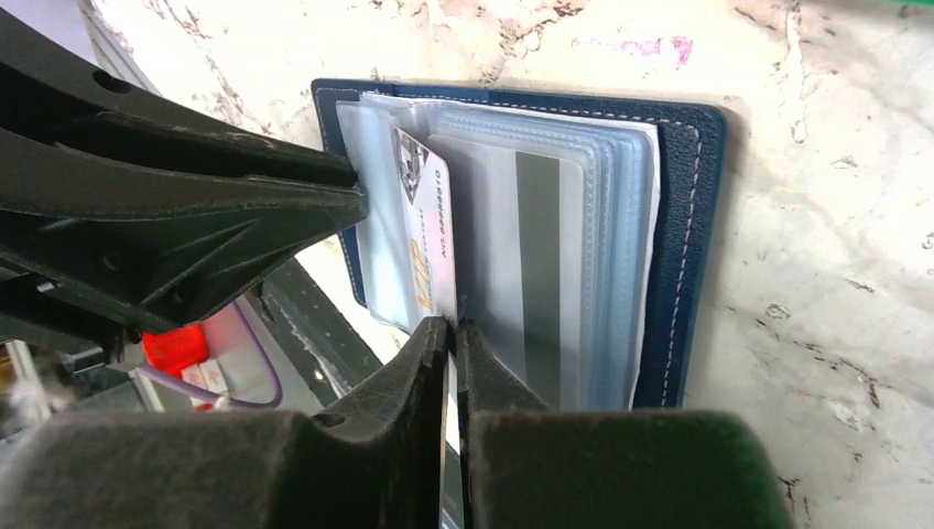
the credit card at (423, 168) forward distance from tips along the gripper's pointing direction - 1 inch
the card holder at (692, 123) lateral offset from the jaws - right 2 inches
